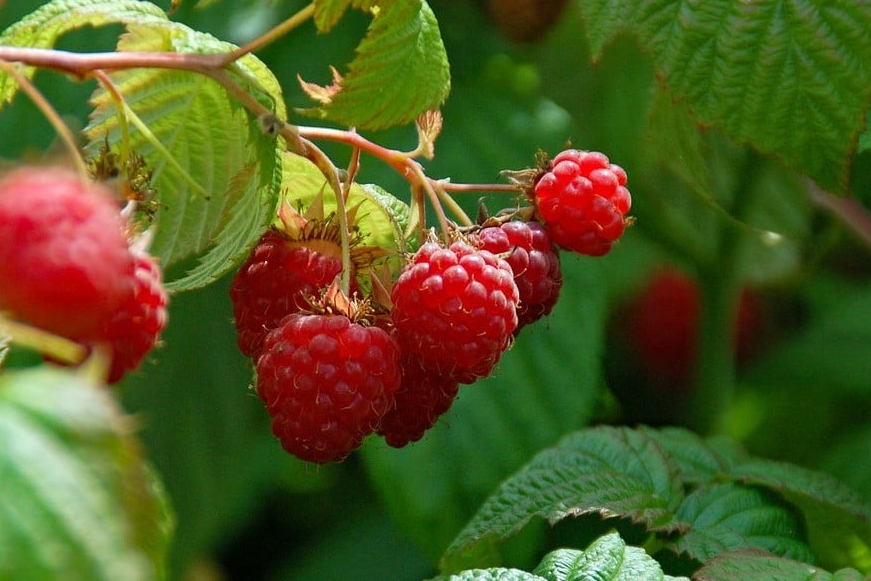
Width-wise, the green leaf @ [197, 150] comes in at 3.9 cm.
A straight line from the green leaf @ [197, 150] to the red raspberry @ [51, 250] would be 8.9 cm long.
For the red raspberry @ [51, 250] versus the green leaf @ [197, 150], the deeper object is the green leaf.
